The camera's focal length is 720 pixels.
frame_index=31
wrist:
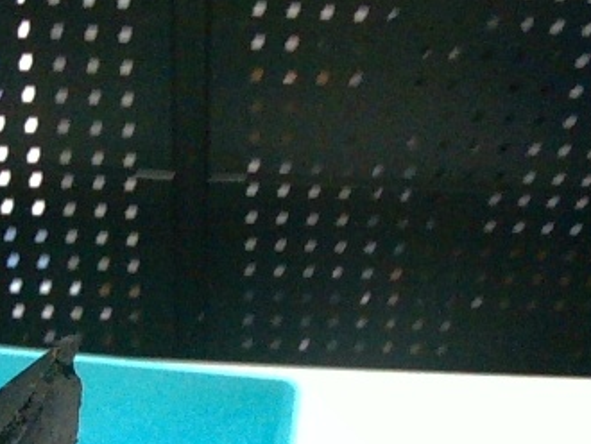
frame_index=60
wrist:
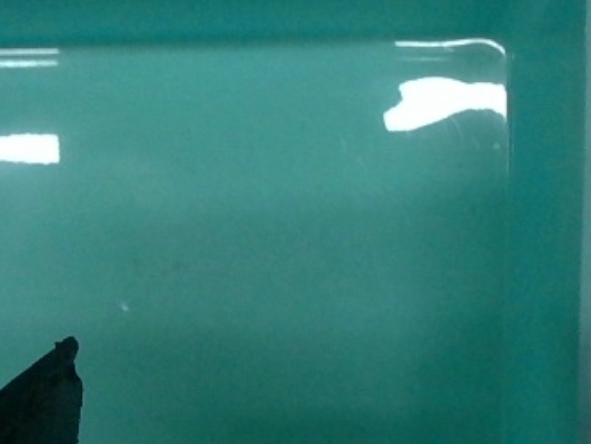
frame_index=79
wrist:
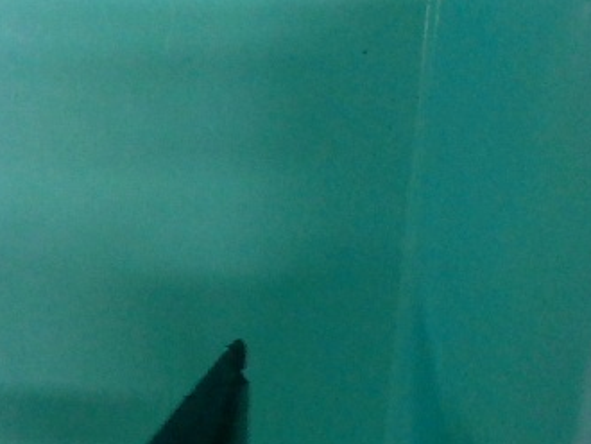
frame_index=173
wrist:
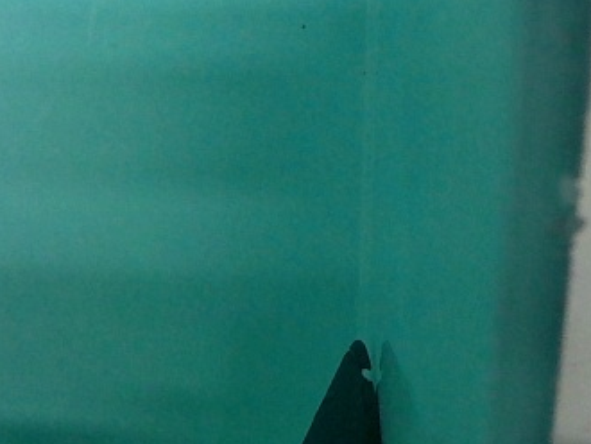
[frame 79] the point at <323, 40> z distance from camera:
0.14 m
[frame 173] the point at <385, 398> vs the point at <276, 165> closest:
the point at <385, 398>
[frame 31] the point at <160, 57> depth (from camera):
0.78 m
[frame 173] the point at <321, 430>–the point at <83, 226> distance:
0.08 m
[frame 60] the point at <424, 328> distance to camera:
0.27 m
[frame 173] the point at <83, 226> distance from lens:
0.15 m
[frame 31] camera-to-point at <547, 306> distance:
0.88 m
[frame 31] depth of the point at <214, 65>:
0.79 m
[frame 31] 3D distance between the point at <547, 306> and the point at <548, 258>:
0.06 m
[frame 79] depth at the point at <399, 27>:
0.13 m
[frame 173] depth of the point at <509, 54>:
0.09 m
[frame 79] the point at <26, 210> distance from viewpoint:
0.16 m
